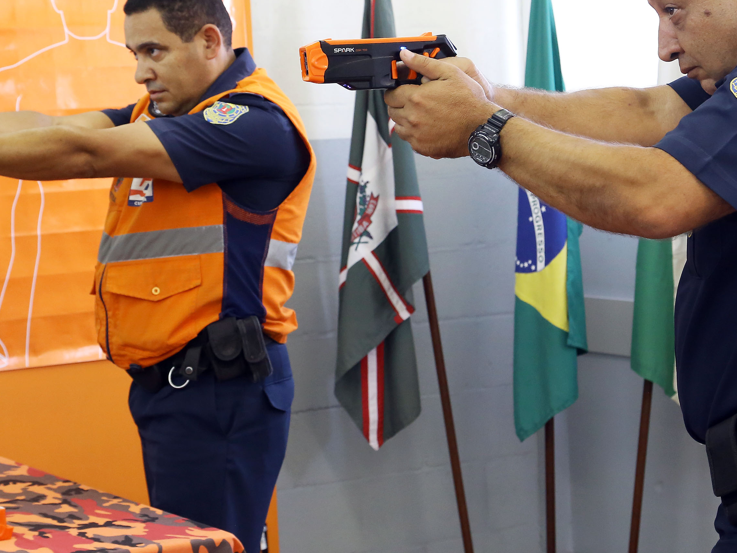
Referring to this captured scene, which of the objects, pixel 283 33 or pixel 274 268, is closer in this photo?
pixel 274 268

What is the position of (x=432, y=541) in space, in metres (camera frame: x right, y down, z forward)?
(0.19, 0.80, 3.42)

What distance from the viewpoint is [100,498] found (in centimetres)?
169

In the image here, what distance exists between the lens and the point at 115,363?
7.03 ft

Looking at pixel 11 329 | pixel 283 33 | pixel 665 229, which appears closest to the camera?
pixel 665 229

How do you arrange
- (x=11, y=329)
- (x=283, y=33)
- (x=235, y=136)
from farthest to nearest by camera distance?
(x=283, y=33) → (x=11, y=329) → (x=235, y=136)

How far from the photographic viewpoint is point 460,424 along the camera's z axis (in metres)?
3.43

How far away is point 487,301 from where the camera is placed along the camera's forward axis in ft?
11.4

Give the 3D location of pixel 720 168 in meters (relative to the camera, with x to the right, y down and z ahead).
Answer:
(0.37, -0.11, 1.19)

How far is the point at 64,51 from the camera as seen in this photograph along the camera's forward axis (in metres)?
2.58

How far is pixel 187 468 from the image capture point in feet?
6.49

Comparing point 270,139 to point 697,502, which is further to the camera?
point 697,502

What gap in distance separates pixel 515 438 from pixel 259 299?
5.54 ft

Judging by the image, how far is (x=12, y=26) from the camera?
2.53 metres

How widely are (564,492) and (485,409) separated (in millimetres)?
380

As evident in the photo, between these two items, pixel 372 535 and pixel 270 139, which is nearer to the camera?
pixel 270 139

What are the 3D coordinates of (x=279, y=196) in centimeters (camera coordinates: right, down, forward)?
(-17, -15, 210)

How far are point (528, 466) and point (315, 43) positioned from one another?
88.8 inches

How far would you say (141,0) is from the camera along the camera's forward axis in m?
2.06

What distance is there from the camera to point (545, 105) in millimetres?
1804

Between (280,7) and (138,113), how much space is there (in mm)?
858

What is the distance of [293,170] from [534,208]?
1137mm

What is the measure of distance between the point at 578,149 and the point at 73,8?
1679 mm
